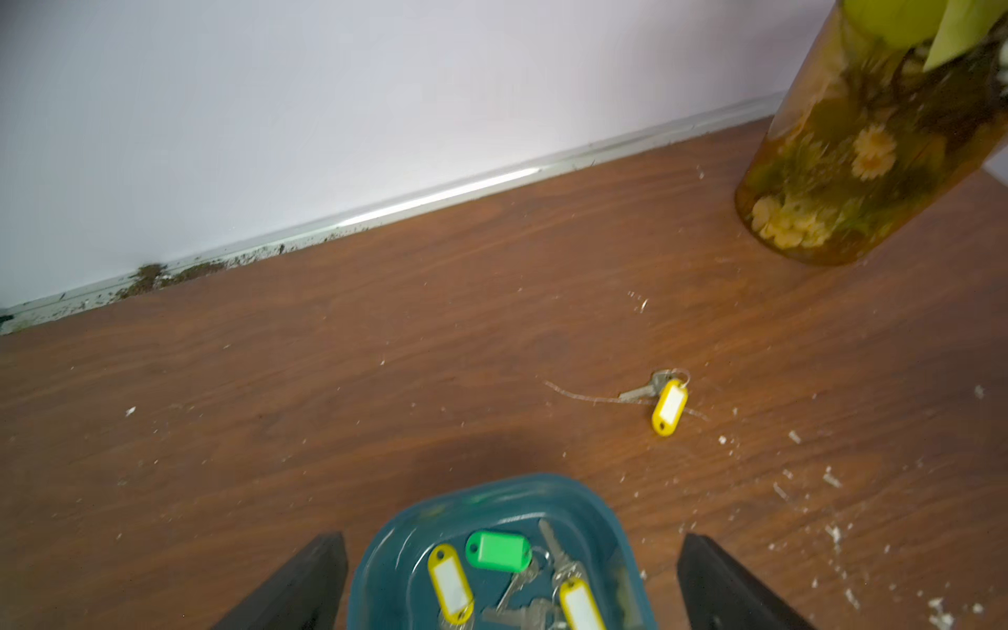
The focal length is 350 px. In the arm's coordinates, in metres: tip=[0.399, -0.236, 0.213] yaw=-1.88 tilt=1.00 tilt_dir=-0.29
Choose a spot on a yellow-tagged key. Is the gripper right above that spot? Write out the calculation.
Yellow-tagged key: at (446, 571)
Where the gripper would land: (511, 549)
Offset right in the picture ~ -0.044 m
Offset up in the picture ~ -0.013 m
Picture right, in the arm's axes = (cos(yaw), sin(yaw)) = (cos(-1.88), sin(-1.88)) = (-0.304, -0.953)
Picture up, in the arm's axes = (-sin(yaw), cos(yaw)) = (0.953, -0.304)
Move = offset right * picture right + offset up * picture up = -0.044 * (-0.304, -0.953) + (-0.013) * (0.953, -0.304) = (0.001, 0.046) m
New position = tip + move = (0.399, -0.236) + (0.001, 0.046) = (0.400, -0.190) m
Distance to move = sqrt(0.001**2 + 0.046**2) = 0.046 m
Lined up (within 0.02 m)? 0.046 >= 0.02, so no
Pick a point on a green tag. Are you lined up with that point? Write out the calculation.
Green tag: at (499, 552)
Where the gripper would land: (511, 549)
Offset right in the picture ~ -0.009 m
Offset up in the picture ~ -0.002 m
Picture right, in the arm's axes = (cos(yaw), sin(yaw)) = (cos(-1.88), sin(-1.88)) = (-0.304, -0.953)
Picture up, in the arm's axes = (-sin(yaw), cos(yaw)) = (0.953, -0.304)
Move = offset right * picture right + offset up * picture up = -0.009 * (-0.304, -0.953) + (-0.002) * (0.953, -0.304) = (0.001, 0.009) m
New position = tip + move = (0.399, -0.236) + (0.001, 0.009) = (0.400, -0.227) m
Distance to move = sqrt(0.001**2 + 0.009**2) = 0.009 m
Lined up (within 0.02 m)? 0.009 < 0.02, so yes
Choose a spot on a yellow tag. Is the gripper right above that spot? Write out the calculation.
Yellow tag: at (670, 408)
Where the gripper would land: (511, 549)
Offset right in the picture ~ 0.133 m
Offset up in the picture ~ 0.094 m
Picture right, in the arm's axes = (cos(yaw), sin(yaw)) = (cos(-1.88), sin(-1.88)) = (-0.304, -0.953)
Picture up, in the arm's axes = (-sin(yaw), cos(yaw)) = (0.953, -0.304)
Move = offset right * picture right + offset up * picture up = 0.133 * (-0.304, -0.953) + 0.094 * (0.953, -0.304) = (0.049, -0.155) m
New position = tip + move = (0.399, -0.236) + (0.049, -0.155) = (0.448, -0.391) m
Distance to move = sqrt(0.049**2 + (-0.155)**2) = 0.163 m
Lined up (within 0.02 m)? 0.163 >= 0.02, so no
